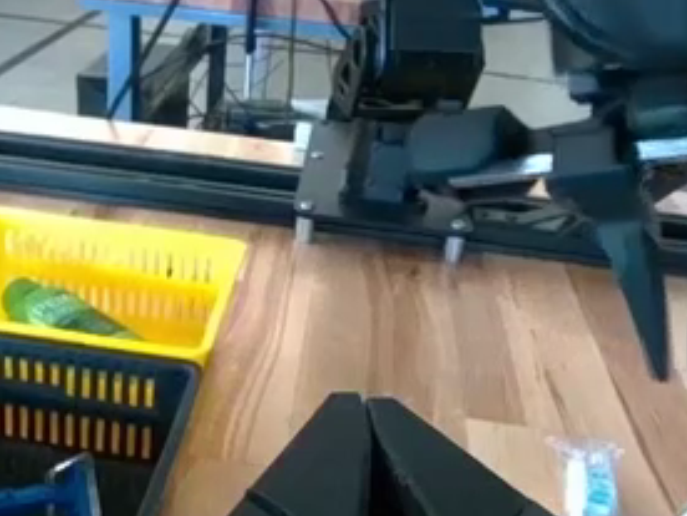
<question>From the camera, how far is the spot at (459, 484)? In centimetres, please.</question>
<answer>About 7.8 centimetres</answer>
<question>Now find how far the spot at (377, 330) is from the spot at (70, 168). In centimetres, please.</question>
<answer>About 28.5 centimetres</answer>
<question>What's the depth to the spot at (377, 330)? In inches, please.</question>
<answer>About 19.0 inches</answer>
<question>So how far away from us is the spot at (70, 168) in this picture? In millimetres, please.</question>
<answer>About 611 millimetres</answer>
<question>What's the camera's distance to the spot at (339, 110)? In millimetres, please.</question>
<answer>About 587 millimetres</answer>
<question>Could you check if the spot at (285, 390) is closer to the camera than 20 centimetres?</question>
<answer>No</answer>
